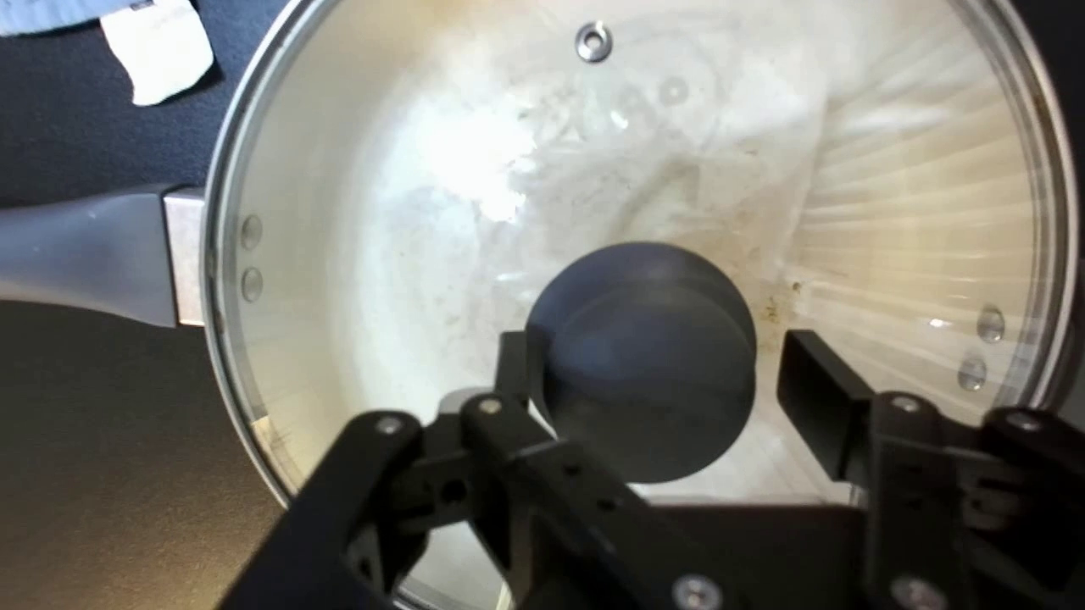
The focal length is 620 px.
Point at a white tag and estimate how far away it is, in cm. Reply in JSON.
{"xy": [156, 36], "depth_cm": 23.9}
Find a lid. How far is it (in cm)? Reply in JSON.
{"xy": [469, 141], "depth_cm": 25.3}
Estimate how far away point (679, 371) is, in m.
0.154
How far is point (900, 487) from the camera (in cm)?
9.1
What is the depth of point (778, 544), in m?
0.088
